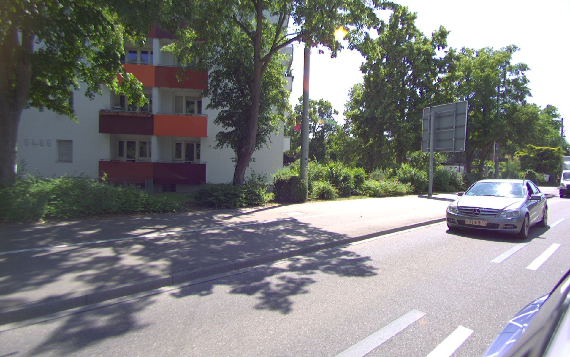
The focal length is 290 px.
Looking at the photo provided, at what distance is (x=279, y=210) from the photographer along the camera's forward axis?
32.7 ft

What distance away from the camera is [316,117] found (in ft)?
159

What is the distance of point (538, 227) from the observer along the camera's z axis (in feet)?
28.4

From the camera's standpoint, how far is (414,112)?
89.2 feet

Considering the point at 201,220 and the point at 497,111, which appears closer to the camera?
the point at 201,220

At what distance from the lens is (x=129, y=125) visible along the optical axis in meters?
16.6

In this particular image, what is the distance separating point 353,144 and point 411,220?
36276 millimetres

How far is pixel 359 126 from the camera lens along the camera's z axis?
99.0ft

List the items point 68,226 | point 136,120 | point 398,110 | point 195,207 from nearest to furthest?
point 68,226 → point 195,207 → point 136,120 → point 398,110

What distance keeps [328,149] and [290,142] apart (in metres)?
26.9

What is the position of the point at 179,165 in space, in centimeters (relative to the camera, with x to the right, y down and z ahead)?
(-585, -53, 1687)

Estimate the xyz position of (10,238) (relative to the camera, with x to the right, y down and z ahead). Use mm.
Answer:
(-5023, 1126, 5463)

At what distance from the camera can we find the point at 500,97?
29935 millimetres

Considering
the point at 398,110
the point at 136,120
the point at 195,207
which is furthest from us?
the point at 398,110

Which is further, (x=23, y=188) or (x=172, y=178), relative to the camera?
(x=172, y=178)

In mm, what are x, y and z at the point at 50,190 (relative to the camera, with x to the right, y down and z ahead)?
(-5820, 368, 7436)

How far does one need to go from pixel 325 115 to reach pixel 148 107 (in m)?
41.1

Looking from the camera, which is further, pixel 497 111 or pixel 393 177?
pixel 497 111

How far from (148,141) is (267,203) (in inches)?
410

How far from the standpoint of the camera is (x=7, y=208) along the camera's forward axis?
22.1ft

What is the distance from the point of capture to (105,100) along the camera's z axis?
1682 centimetres

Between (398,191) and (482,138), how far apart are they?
19.0m

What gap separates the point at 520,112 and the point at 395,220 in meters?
25.5
